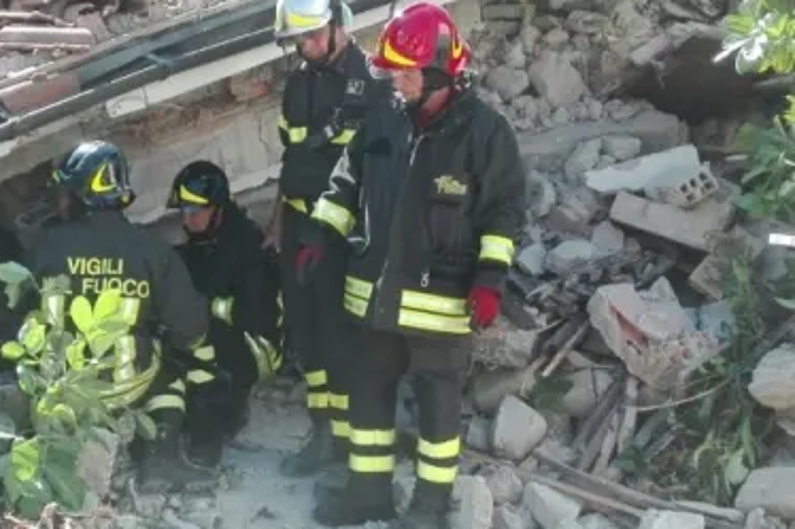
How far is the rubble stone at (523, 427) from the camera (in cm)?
701.2
